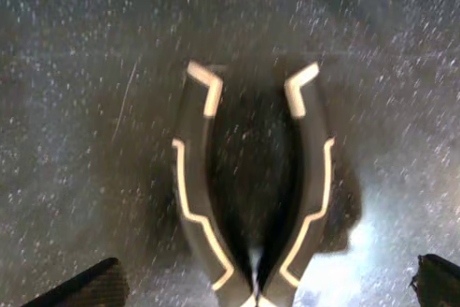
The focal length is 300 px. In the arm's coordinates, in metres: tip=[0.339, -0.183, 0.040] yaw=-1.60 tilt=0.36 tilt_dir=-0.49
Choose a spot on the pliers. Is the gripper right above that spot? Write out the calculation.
Pliers: pixel (244, 293)
Where the gripper would land: (258, 244)
Gap right in the picture ≈ -0.006 m
Gap up in the picture ≈ -0.012 m
Picture right, in the arm's axes = (cos(yaw), sin(yaw)) = (cos(-1.60), sin(-1.60)) = (-0.029, -1.000)
Picture up, in the arm's axes = (-sin(yaw), cos(yaw)) = (1.000, -0.029)
Move = gap right * picture right + gap up * picture up = -0.006 * (-0.029, -1.000) + (-0.012) * (1.000, -0.029) = (-0.012, 0.006) m
Target = tip + move = (0.339, -0.183) + (-0.012, 0.006) = (0.327, -0.177) m
Length of the move = sqrt((-0.012)^2 + 0.006^2) = 0.013 m
Lined up (within 0.02 m)? 0.013 < 0.02, so yes
